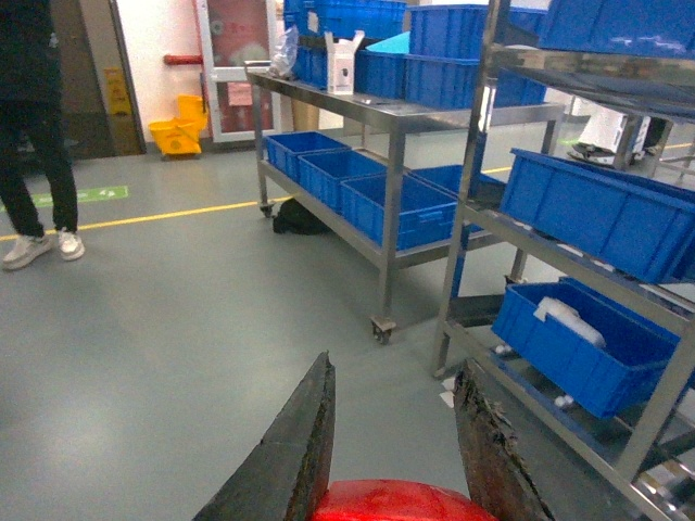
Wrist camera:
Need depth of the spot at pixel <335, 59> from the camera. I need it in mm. approximately 1785 mm
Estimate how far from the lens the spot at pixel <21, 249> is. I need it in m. approximately 2.310 m
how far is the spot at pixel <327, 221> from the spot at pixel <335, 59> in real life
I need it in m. approximately 0.686 m
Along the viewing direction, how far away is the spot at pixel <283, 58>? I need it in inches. approximately 88.5 in
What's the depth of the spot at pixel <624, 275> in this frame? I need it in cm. approximately 93.1 cm
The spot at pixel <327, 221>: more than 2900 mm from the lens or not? no
